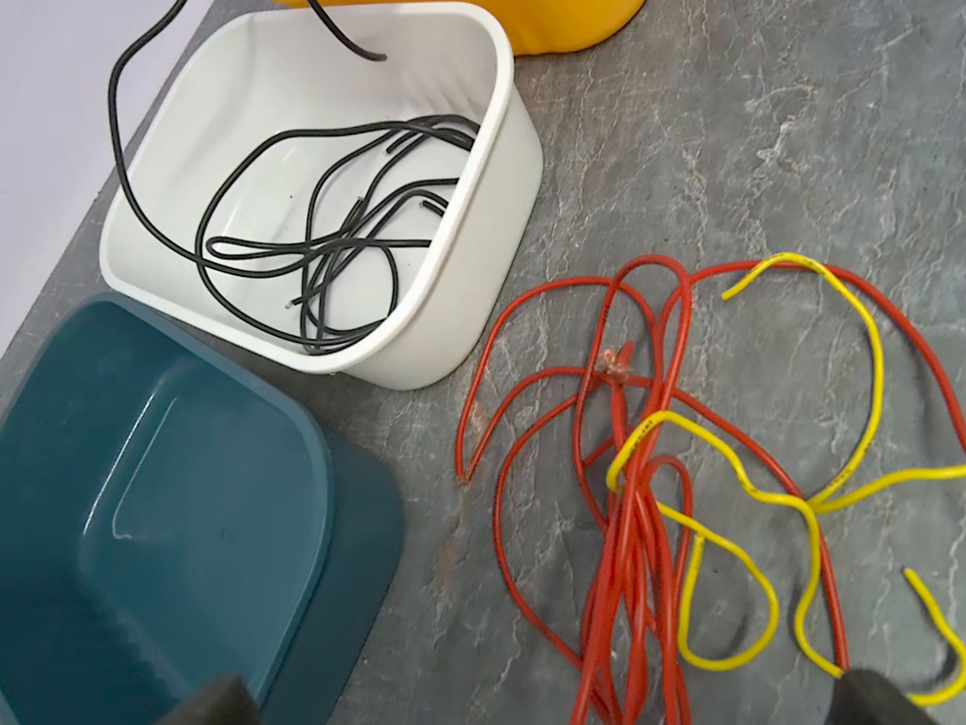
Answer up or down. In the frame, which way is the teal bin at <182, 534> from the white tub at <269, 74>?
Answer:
down
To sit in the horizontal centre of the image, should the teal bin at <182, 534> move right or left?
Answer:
right
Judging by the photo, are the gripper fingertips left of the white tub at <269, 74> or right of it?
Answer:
right
